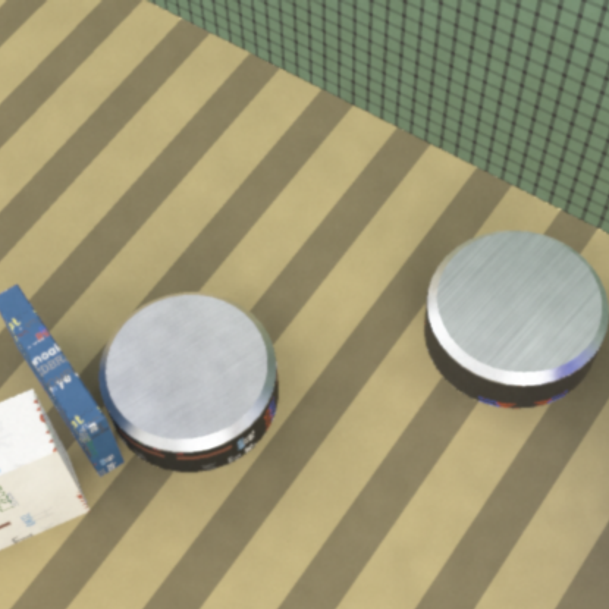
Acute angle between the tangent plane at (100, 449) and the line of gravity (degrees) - 0 deg
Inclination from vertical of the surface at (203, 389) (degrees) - 90 deg
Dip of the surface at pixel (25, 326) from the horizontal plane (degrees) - 0 deg
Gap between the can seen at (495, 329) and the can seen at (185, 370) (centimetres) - 7.6 centimetres
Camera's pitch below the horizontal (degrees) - 60 deg
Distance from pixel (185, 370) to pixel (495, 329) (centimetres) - 14.7 centimetres
